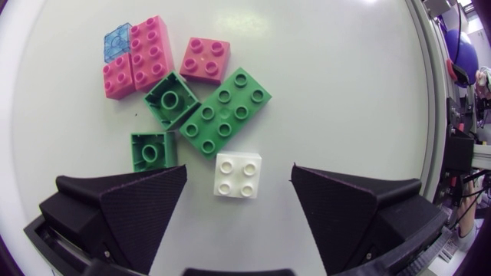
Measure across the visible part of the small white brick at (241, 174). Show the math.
True span ≈ 3.1 cm
Endpoints: (215, 173), (259, 176)
Span in the image = √((259 − 215)² + (176 − 173)²) = 44 px
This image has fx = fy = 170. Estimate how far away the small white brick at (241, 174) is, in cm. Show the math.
Depth = focal length × true span / span in the image = 170 × 3.1 / 44 = 12.0 cm
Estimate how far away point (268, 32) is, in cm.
13.7
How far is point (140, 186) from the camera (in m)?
0.062
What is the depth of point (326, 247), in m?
0.064
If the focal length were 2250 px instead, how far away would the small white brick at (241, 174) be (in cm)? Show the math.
Depth = focal length × true span / span in the image = 2250 × 3.1 / 44 = 158.5 cm
